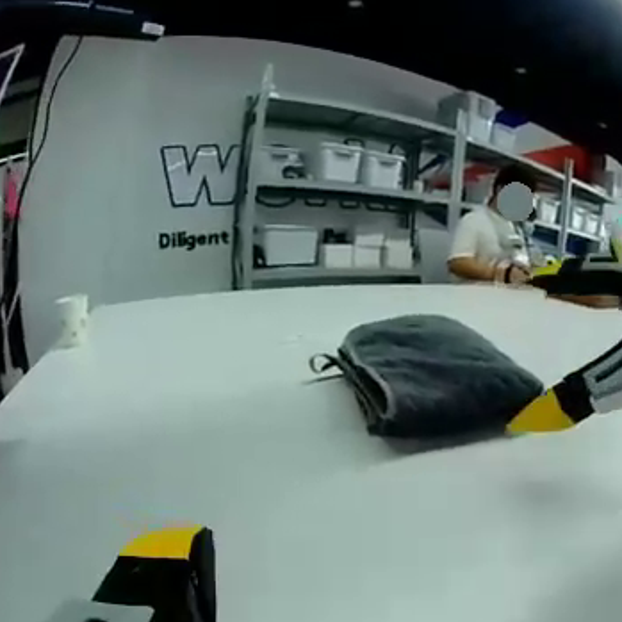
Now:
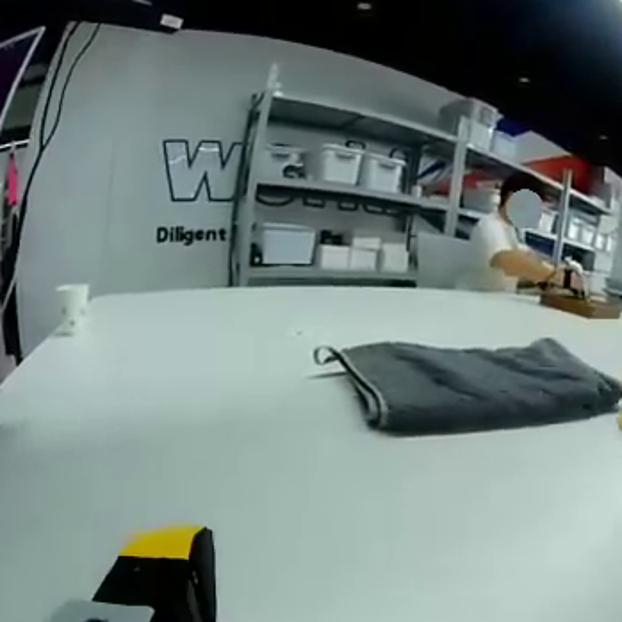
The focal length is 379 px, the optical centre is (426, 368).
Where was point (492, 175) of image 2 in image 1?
[494, 167]
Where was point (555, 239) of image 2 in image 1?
[559, 230]
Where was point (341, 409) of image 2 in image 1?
[339, 410]
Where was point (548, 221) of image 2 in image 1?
[551, 212]
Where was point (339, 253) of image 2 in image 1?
[343, 252]
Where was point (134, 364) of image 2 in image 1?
[133, 372]
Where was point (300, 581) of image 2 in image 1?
[292, 592]
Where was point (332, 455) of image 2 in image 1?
[328, 459]
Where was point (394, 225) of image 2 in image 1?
[397, 221]
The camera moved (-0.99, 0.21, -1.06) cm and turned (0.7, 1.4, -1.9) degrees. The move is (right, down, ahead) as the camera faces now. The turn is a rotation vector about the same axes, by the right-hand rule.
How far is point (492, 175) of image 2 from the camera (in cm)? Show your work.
In image 1: (494, 167)
Lens distortion: too large to triangulate
Estimated depth ≈ 347.4 cm
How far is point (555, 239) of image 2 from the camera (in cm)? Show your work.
In image 1: (559, 230)
Lens distortion: too large to triangulate
Estimated depth ≈ 365.4 cm
